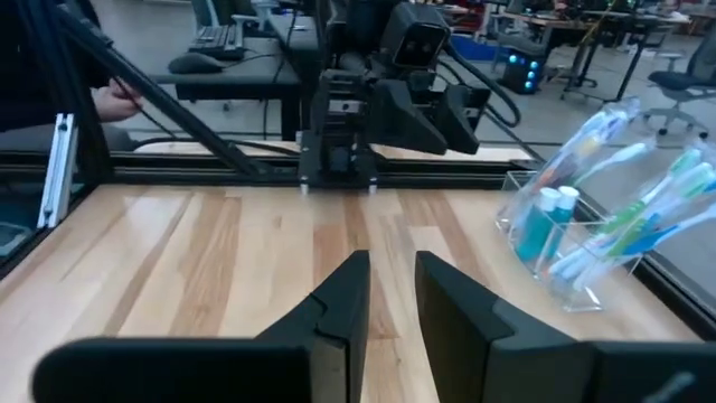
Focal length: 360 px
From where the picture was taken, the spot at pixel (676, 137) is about three hundred fifty-seven centimetres away.
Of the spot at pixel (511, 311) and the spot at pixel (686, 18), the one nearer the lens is the spot at pixel (511, 311).
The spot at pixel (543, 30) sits four hundred sixty-three centimetres from the camera.
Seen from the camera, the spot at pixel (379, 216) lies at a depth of fifty-three centimetres.
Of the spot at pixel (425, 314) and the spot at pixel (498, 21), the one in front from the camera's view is the spot at pixel (425, 314).
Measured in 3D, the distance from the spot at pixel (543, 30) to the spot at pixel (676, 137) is two hundred four centimetres.
